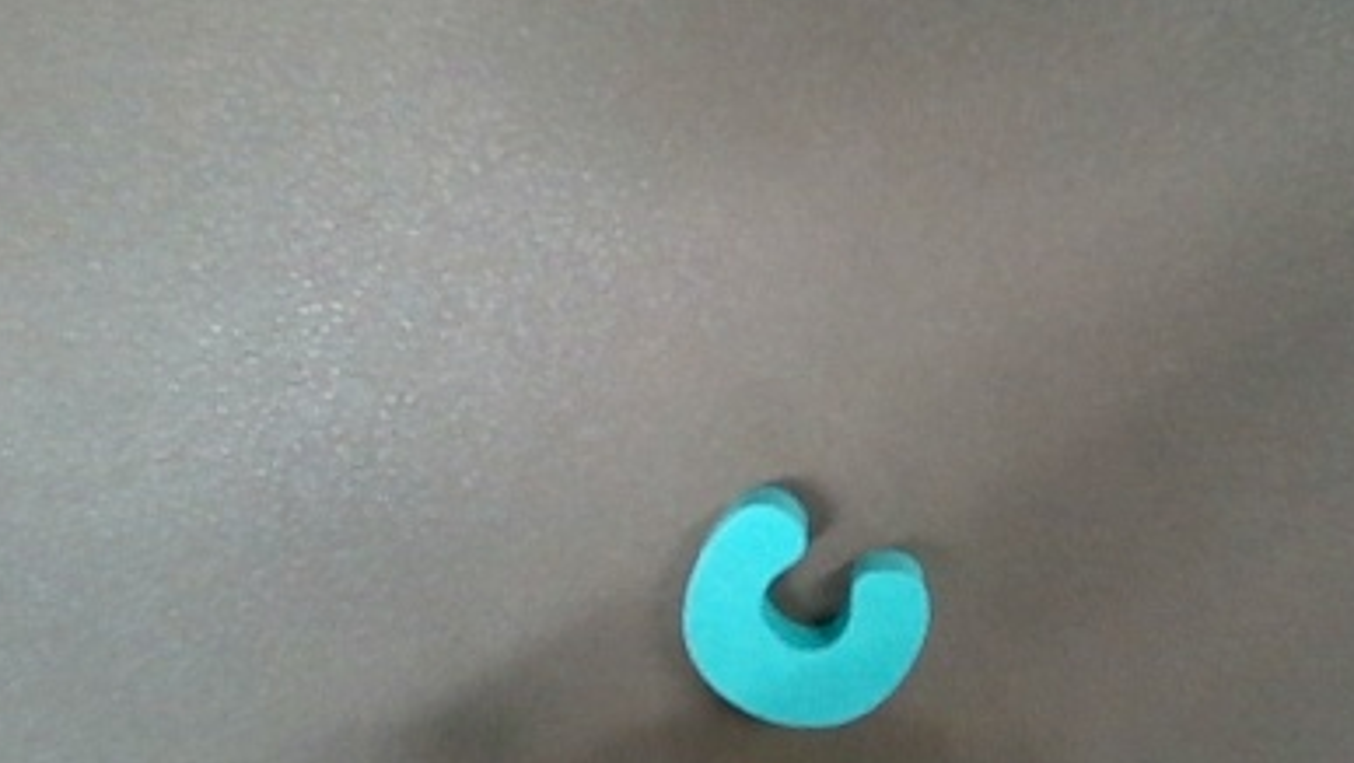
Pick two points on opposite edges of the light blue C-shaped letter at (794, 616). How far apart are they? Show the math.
True size ≈ 2.4 cm
Opposite edges: (697, 565), (905, 674)
Size in the image = √((905 − 697)² + (674 − 565)²) = 235 px
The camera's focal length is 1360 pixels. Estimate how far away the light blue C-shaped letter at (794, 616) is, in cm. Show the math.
Depth = focal length × true size ÷ size in the image = 1360 × 2.4 ÷ 235 = 13.9 cm
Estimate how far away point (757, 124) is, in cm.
13.9
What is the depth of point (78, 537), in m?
0.149
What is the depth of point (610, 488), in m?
0.147
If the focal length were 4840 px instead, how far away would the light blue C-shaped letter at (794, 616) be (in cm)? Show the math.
Depth = focal length × true size ÷ size in the image = 4840 × 2.4 ÷ 235 = 49.4 cm
